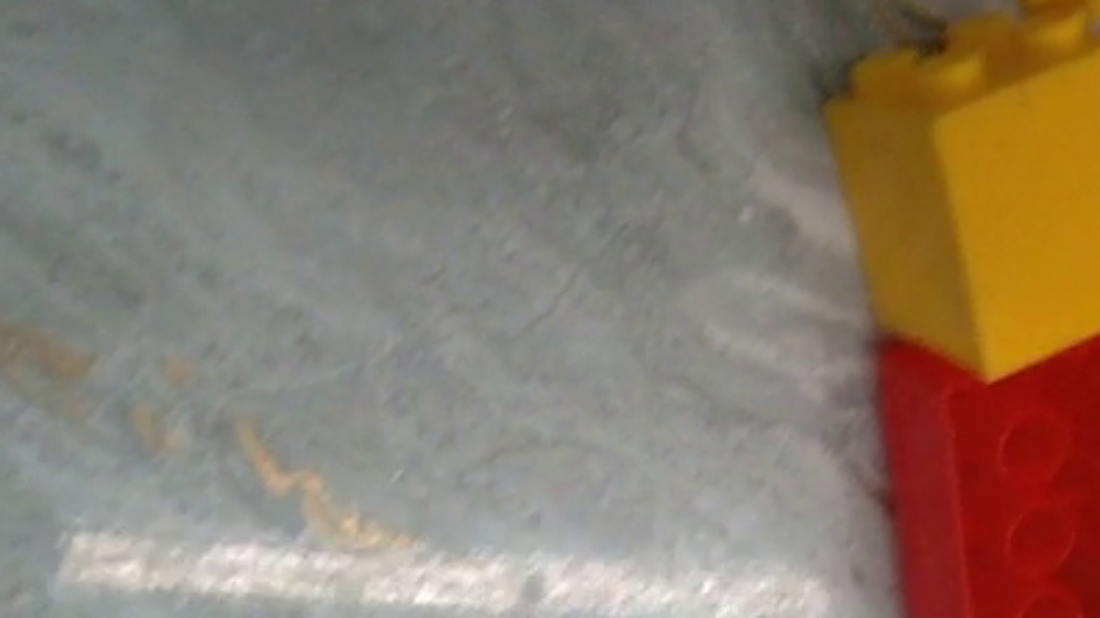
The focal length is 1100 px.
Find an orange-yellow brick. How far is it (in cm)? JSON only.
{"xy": [998, 157], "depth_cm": 14.2}
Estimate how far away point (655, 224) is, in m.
0.167
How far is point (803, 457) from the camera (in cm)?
18.4
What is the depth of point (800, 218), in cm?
17.2
